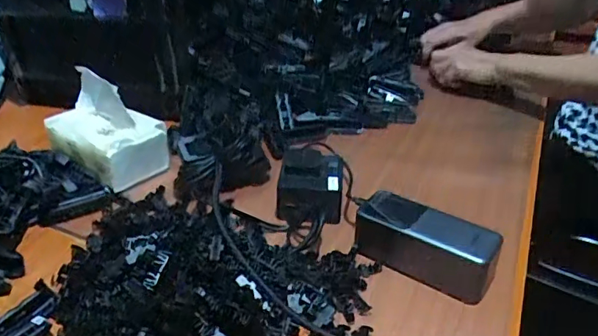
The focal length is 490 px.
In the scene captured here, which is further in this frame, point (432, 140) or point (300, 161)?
point (432, 140)

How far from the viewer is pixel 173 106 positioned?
78.0 centimetres

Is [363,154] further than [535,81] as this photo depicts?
No

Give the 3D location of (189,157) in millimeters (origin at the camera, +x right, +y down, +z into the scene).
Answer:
(-130, -12, 587)

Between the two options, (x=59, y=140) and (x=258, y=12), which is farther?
(x=258, y=12)

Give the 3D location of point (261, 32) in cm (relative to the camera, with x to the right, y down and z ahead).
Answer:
(-8.1, -29.6, 108.0)

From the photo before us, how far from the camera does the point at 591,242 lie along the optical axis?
83.9 cm

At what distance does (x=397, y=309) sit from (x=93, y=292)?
0.266 m

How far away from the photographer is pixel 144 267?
39.7 cm

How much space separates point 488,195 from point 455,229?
0.202 metres

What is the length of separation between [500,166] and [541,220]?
259 mm

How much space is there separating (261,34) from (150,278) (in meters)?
0.789

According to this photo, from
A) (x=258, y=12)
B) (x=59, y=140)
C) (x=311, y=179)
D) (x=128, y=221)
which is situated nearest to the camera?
(x=128, y=221)

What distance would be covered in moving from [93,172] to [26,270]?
0.146 meters

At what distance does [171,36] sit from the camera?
729 mm

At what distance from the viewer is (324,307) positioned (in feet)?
1.367

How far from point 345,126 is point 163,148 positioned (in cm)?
27.7

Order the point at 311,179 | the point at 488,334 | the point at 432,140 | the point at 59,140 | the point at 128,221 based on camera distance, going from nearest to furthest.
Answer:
1. the point at 488,334
2. the point at 128,221
3. the point at 311,179
4. the point at 59,140
5. the point at 432,140

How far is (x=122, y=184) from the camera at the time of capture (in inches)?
23.31

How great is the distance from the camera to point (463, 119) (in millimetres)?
800

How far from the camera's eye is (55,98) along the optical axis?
829 mm

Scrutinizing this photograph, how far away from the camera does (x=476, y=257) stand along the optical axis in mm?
428

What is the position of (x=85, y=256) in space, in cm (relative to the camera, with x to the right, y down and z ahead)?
(-19.5, 8.1, 44.7)
